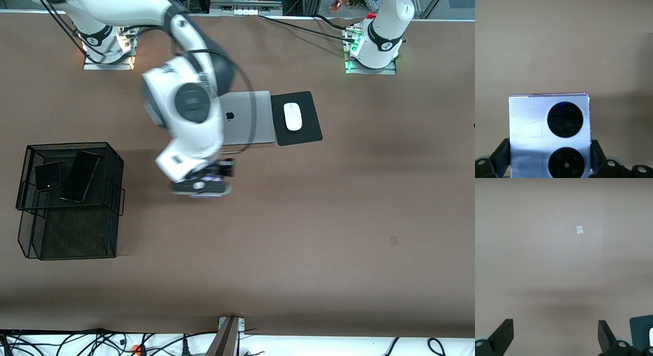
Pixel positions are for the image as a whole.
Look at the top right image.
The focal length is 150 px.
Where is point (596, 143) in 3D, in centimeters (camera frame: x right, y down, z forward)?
(3.1, 5.0, 14.0)

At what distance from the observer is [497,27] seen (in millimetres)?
370

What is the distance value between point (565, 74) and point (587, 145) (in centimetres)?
27.2

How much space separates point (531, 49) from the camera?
0.38 meters

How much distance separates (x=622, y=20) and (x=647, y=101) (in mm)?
224

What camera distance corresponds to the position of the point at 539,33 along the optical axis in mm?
376

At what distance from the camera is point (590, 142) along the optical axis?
0.13m

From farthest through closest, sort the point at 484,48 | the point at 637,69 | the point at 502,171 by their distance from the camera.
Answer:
the point at 637,69 > the point at 484,48 > the point at 502,171

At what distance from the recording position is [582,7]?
1.229ft

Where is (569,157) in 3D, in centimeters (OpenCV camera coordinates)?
(0.5, 5.9, 13.1)

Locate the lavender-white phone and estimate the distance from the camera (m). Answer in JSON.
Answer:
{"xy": [549, 138], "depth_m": 0.133}

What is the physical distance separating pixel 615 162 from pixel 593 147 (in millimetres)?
28

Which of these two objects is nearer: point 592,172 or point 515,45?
point 592,172

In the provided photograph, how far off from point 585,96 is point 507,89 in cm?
30.0

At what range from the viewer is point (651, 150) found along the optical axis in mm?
423

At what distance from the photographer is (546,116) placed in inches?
5.28

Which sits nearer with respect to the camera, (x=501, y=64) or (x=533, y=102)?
(x=533, y=102)

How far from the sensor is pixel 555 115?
13.4cm
